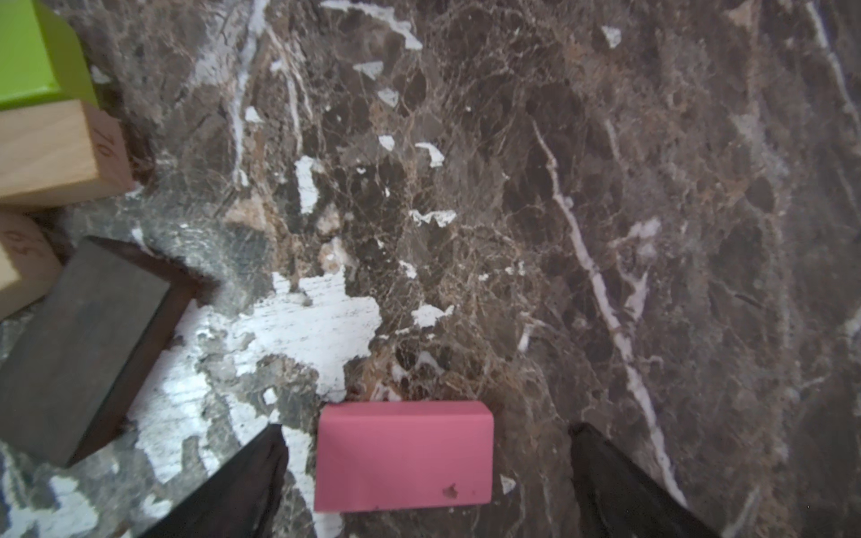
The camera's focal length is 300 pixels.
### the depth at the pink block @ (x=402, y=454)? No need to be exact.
I'd estimate 10 cm.

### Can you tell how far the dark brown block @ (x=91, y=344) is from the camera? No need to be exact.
About 9 cm from the camera.

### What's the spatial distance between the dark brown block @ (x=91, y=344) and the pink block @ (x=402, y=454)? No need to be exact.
It's about 10 cm.

